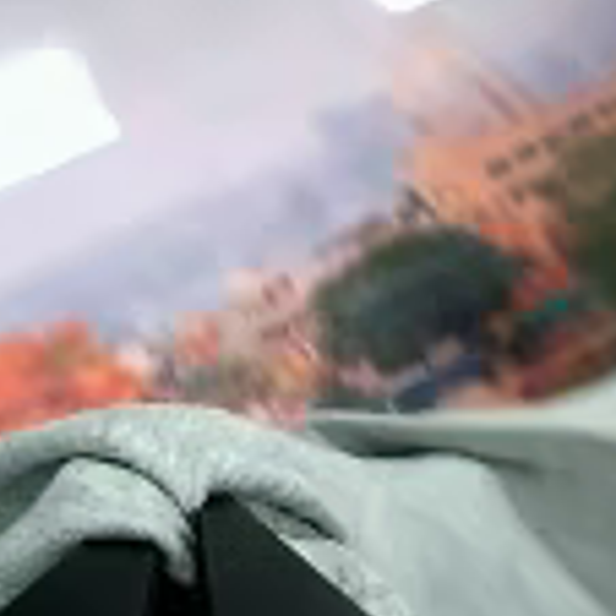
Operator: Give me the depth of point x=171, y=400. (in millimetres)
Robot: Roughly 824 millimetres
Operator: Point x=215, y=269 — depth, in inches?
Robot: Roughly 35.3 inches
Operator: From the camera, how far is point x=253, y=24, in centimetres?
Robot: Roughly 106.7 centimetres
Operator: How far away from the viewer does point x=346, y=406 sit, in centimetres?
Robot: Roughly 83.8 centimetres
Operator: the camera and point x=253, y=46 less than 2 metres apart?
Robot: Yes
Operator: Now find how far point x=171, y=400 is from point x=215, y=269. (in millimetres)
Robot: Roughly 115 millimetres
